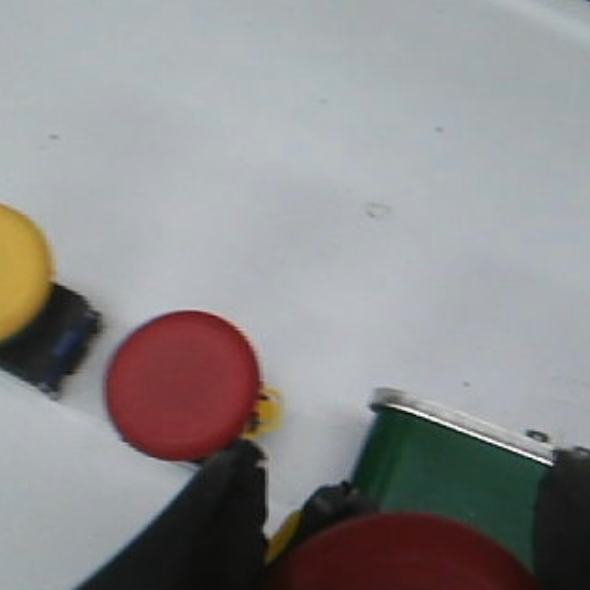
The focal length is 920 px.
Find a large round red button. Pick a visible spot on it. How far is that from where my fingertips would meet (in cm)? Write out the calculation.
Where the fingertips would meet: pixel (399, 573), depth ≈ 11.6 cm
Large round red button: pixel (183, 378), depth ≈ 23.2 cm
Ahead = object depth − fingertip depth = 23.2 − 11.6 = 11.6 cm
Right of the fingertips ≈ -5.5 cm
Down from the fingertips ≈ -1.6 cm
Total distance = √(ahead² + right² + down²) = √(11.6² + (-5.5)² + (-1.6)²) = 12.9 cm
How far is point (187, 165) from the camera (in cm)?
32.7
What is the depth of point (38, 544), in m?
0.285
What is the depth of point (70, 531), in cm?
28.8
